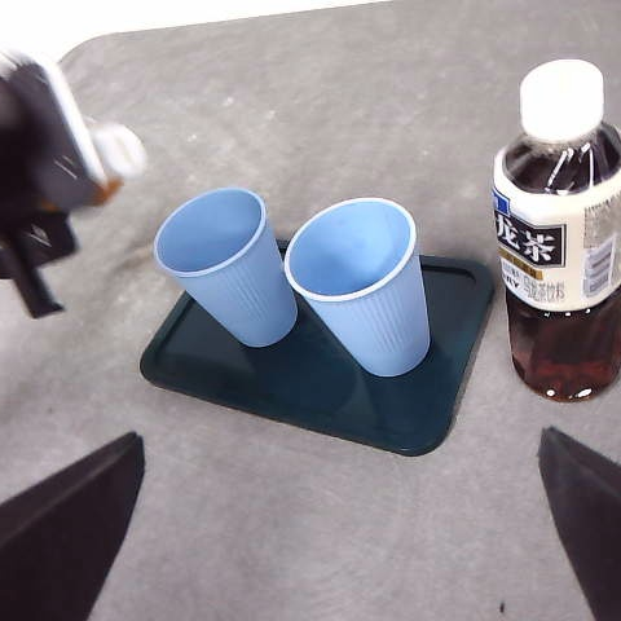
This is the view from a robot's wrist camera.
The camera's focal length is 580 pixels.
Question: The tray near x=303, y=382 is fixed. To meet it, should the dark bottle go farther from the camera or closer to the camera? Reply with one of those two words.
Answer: farther

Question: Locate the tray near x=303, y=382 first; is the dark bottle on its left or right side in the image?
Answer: right

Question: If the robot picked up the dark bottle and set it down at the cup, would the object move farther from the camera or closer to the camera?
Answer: farther

